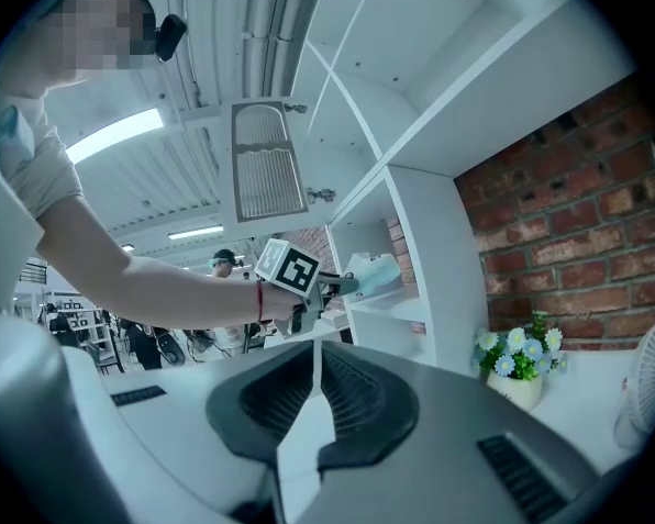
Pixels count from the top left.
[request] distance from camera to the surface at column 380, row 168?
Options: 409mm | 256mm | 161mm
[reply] 256mm
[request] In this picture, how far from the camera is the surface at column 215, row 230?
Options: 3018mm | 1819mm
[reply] 3018mm
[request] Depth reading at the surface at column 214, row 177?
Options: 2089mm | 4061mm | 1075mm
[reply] 2089mm
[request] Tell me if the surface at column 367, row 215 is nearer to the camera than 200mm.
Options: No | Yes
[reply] No
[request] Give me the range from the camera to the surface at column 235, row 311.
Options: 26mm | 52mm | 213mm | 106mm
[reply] 213mm
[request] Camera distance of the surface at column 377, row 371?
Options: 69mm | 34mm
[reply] 69mm
